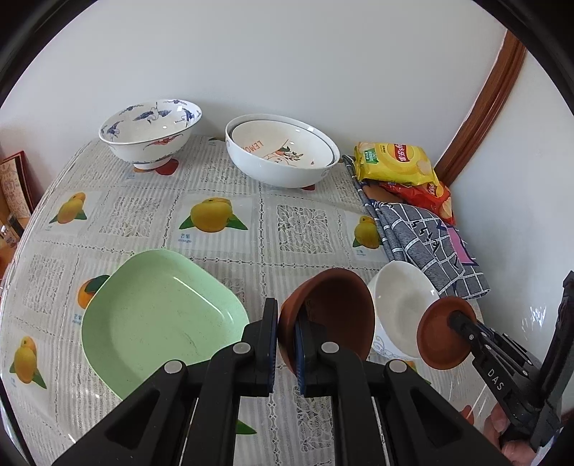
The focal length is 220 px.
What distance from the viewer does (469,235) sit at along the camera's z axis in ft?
1.567

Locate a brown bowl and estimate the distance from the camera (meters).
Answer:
(330,312), 0.133 meters

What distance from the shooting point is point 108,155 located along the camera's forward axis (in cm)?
30.0

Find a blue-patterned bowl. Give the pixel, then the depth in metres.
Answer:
(151, 133), 0.326 metres

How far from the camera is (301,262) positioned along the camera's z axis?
281 mm

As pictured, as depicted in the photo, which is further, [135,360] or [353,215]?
[353,215]

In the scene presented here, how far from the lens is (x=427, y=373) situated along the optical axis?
0.752 feet

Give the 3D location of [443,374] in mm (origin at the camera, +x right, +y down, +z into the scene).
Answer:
(245, 192, 231)

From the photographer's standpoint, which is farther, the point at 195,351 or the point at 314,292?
the point at 195,351

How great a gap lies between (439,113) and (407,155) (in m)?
0.233

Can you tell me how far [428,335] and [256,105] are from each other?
472mm

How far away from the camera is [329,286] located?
0.133m

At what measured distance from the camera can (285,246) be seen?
0.290 metres

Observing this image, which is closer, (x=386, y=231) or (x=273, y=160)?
(x=386, y=231)

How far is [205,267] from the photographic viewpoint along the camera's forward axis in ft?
0.793

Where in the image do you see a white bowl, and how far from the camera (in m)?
(402, 315), 0.271 m

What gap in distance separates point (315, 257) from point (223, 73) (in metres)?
0.381

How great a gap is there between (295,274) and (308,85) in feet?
1.226

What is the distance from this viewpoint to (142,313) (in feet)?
0.583

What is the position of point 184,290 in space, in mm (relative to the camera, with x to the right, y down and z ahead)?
(-98, 41, 201)
